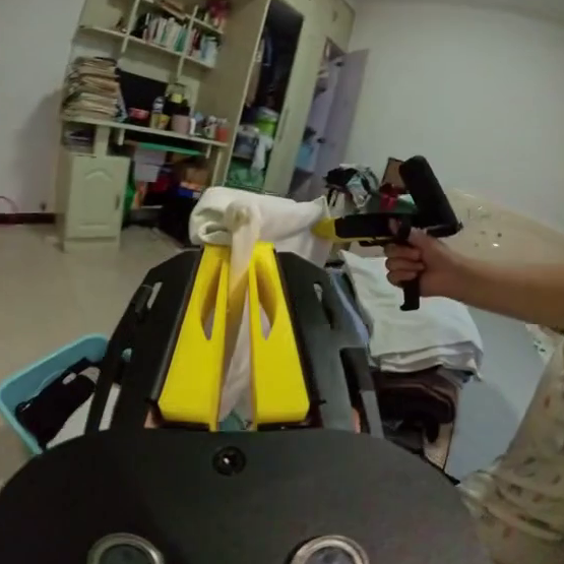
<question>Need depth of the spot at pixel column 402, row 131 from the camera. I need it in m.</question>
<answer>3.11</answer>
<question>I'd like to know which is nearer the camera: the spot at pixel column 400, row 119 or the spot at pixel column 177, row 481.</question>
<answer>spot at pixel column 177, row 481</answer>
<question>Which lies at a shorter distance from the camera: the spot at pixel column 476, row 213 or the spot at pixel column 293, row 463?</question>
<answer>spot at pixel column 293, row 463</answer>
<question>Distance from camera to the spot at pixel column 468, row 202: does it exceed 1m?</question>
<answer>yes</answer>
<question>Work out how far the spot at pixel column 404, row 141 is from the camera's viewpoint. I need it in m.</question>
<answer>3.12</answer>
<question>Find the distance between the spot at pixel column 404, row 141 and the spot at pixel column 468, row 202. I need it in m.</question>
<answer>1.07</answer>
